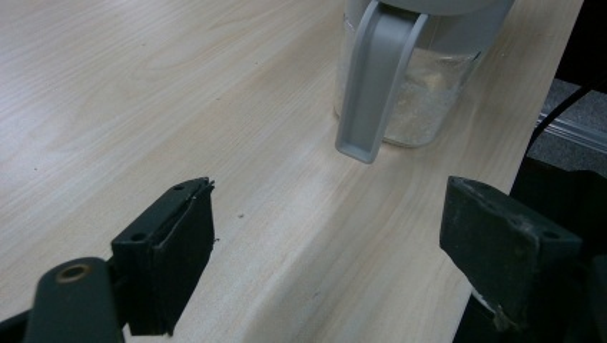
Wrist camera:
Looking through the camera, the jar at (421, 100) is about 16.3 centimetres away.
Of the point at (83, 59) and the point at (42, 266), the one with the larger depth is the point at (83, 59).
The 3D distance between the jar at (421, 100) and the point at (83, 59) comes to 25.7 centimetres.
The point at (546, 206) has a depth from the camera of 29.2 centimetres.
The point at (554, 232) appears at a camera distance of 6.4 centimetres.
